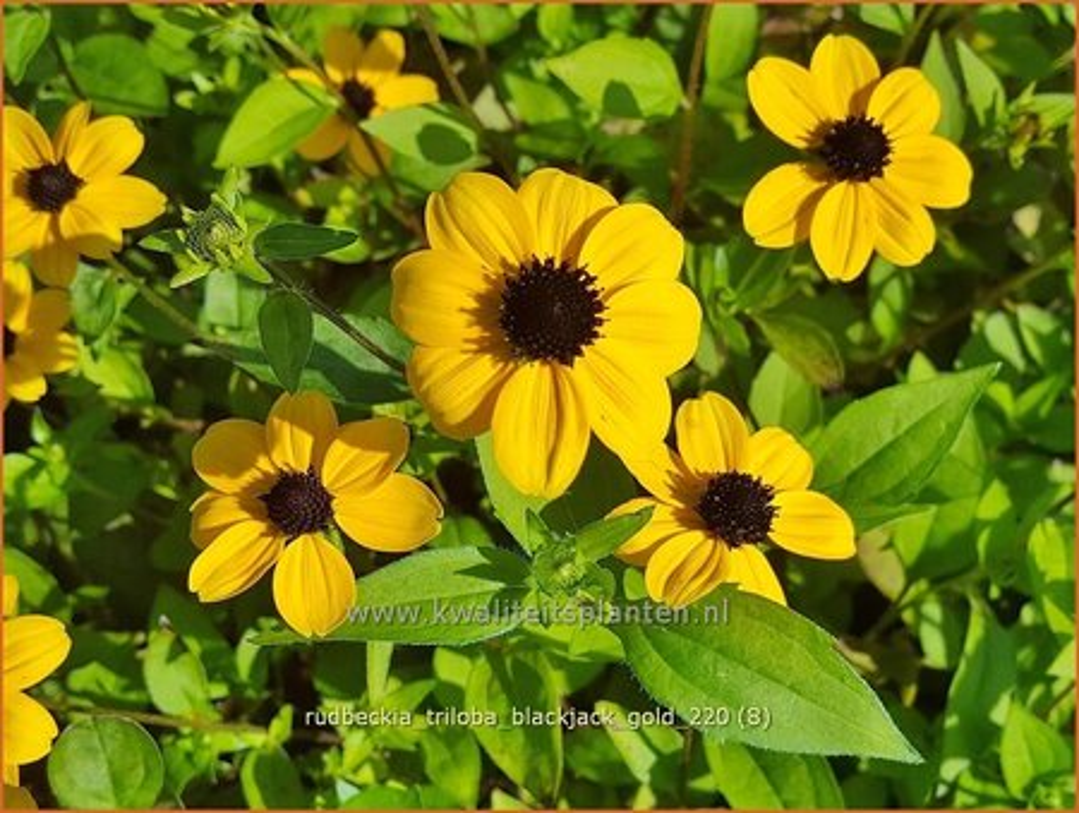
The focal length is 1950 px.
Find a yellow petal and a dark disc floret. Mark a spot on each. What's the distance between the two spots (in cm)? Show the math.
Yellow petal: pixel (540, 430), depth ≈ 28.0 cm
Dark disc floret: pixel (550, 310), depth ≈ 27.7 cm
Offset across the image ≈ 1.7 cm
Depth offset = 28.0 − 27.7 = 0.3 cm
Total distance = √(offset across the image² + depth offset²) = √(1.7² + 0.3²) = 1.7 cm
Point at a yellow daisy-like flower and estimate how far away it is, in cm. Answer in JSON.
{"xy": [545, 322], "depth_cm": 27.7}
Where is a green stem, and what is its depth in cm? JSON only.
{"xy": [332, 315], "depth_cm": 29.3}
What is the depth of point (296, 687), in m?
0.377
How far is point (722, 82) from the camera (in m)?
0.389
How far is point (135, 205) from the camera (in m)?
0.337
